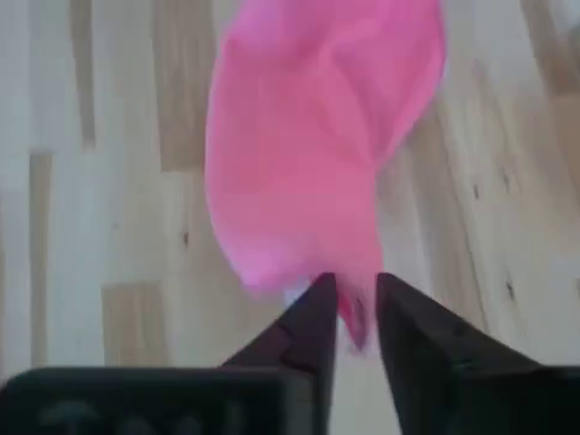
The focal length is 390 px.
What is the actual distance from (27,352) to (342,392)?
201mm

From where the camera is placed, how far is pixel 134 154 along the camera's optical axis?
28.5cm

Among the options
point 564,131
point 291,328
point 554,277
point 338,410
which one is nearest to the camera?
point 291,328

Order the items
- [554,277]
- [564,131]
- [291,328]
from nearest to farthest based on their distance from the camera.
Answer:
[291,328] → [554,277] → [564,131]

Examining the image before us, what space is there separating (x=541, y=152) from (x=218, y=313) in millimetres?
275

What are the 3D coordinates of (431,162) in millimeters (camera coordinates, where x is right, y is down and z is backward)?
(109, -42, -291)

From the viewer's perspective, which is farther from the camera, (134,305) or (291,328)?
(134,305)

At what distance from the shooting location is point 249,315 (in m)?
0.26

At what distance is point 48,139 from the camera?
0.28m

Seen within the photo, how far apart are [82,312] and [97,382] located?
0.843 feet

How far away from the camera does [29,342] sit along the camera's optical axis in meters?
0.26

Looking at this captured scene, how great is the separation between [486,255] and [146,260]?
0.24m

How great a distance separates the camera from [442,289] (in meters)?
0.27

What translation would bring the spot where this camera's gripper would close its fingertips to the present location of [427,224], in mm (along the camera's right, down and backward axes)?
(82, -14, -173)

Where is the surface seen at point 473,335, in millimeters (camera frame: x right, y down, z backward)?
(32, 21, -66)

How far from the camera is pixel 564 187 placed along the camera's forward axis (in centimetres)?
29.0

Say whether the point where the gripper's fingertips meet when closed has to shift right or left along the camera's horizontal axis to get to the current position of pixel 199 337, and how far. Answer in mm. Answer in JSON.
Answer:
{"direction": "left", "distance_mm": 77}

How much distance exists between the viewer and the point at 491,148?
0.30m

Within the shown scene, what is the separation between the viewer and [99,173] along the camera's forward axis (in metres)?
0.28

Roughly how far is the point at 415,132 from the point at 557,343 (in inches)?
7.29

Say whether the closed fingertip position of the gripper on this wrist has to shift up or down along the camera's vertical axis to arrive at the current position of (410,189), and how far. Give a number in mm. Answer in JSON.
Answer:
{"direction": "up", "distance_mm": 40}

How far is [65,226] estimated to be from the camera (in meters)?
0.27

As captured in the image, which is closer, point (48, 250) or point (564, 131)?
point (48, 250)

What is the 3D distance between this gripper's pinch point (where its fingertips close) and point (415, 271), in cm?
18.0

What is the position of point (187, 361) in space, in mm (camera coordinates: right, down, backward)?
(-65, 93, -256)

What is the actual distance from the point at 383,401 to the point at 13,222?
272 mm
